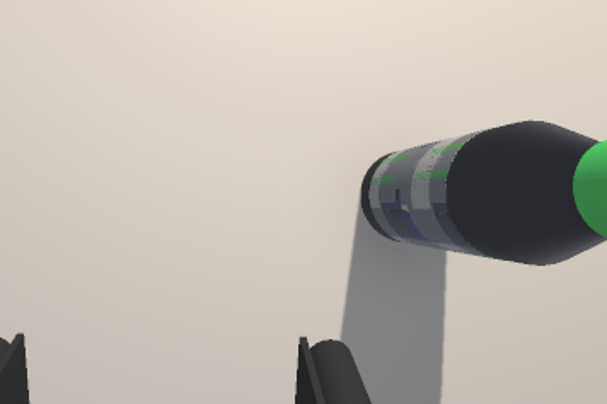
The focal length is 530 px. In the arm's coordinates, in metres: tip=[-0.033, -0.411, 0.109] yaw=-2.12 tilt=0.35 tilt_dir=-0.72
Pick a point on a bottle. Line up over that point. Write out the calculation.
Bottle: pixel (520, 193)
Going straight down, the gripper lands at: (172, 272)
Gap right in the image ≈ 0.112 m
Gap up in the image ≈ 0.044 m
Image right, in the arm's axes = (cos(yaw), sin(yaw)) = (cos(-2.12), sin(-2.12)) = (-0.522, -0.853)
Image up, in the arm's axes = (-sin(yaw), cos(yaw)) = (0.853, -0.522)
Move = gap right * image right + gap up * image up = 0.112 * (-0.522, -0.853) + 0.044 * (0.853, -0.522) = (-0.021, -0.119) m
Goal = tip + move = (-0.033, -0.411) + (-0.021, -0.119) = (-0.054, -0.530) m
Length of the move = sqrt((-0.021)^2 + (-0.119)^2) = 0.121 m
Lined up before moving (within 0.02 m)? 0.121 >= 0.02, so no
